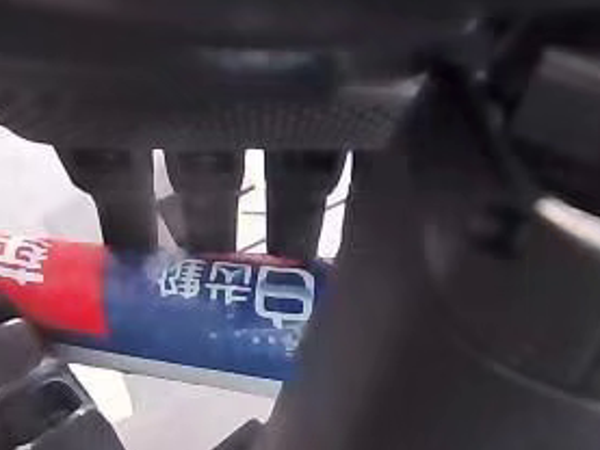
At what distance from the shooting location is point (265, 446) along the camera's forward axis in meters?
0.09

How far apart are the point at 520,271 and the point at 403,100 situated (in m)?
0.02

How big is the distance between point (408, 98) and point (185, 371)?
0.09m

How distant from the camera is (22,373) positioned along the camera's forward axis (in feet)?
0.43

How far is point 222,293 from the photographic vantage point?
0.13 m

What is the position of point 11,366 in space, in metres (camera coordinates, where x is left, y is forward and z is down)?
(0.060, 0.131, 0.029)

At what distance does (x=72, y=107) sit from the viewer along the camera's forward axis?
65mm

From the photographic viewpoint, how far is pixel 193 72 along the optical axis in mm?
57

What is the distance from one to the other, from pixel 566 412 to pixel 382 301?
0.065ft

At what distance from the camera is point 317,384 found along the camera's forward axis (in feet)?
0.24

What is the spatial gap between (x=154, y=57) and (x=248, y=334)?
0.258ft

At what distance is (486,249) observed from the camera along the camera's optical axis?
57 mm

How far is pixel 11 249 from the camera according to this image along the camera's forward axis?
0.488 feet

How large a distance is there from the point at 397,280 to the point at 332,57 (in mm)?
22

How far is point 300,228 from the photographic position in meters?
0.13

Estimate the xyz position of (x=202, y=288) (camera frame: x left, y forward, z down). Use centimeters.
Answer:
(2.0, 12.9, 1.3)

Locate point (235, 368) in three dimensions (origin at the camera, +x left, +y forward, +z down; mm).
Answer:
(13, 127, 29)

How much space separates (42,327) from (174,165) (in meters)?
0.05
